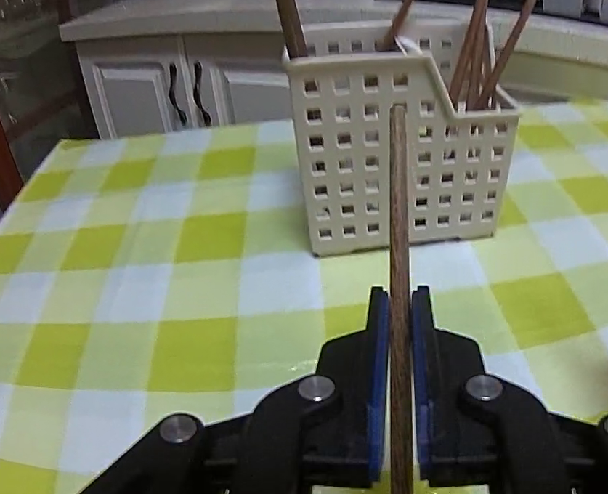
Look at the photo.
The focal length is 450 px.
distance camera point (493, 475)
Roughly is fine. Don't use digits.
Seven centimetres.
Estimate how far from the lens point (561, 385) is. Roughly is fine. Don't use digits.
Twenty-two centimetres.
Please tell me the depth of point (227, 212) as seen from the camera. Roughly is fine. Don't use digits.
Thirty-nine centimetres.
